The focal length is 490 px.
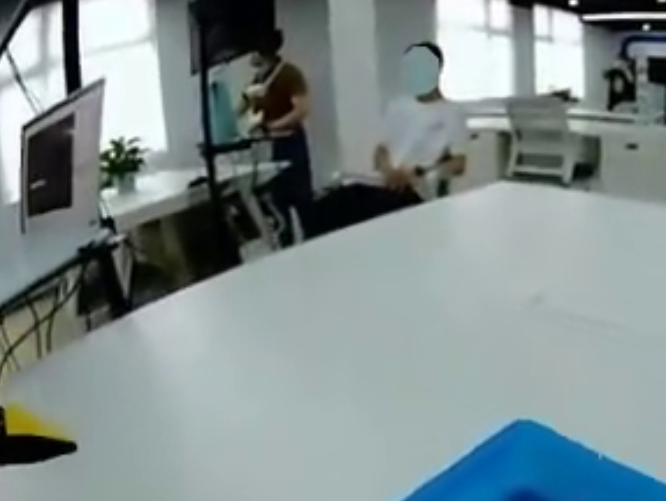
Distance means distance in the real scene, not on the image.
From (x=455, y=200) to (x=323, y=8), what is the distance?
159.29 inches

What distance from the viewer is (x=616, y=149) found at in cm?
224.6

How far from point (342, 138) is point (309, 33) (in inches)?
47.08

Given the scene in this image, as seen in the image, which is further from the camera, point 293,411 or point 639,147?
point 639,147

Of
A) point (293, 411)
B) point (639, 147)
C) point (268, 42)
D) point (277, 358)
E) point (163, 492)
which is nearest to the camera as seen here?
point (163, 492)

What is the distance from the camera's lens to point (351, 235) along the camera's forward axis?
34.08 inches

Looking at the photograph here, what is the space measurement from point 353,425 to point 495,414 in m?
0.111

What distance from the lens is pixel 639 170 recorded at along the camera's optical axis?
2155mm

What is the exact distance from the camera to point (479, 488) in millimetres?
241

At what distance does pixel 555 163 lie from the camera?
260.0 centimetres

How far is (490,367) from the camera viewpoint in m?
0.404

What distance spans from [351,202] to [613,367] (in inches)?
72.95

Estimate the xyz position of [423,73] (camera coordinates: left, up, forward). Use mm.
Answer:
(-381, 853, 2221)

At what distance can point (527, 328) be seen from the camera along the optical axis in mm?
457

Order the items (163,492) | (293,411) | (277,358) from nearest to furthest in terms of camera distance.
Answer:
(163,492)
(293,411)
(277,358)

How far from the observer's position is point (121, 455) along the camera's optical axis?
1.252 ft

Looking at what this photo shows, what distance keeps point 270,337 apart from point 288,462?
214 millimetres

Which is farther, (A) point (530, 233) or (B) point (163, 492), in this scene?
(A) point (530, 233)

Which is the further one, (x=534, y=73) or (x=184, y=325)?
(x=534, y=73)

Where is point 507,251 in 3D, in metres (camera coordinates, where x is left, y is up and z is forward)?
(-0.248, 0.000, 0.674)

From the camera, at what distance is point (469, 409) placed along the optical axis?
14.02 inches

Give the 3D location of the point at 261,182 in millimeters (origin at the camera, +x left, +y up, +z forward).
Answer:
(350, 322, 2305)

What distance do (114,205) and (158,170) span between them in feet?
6.890
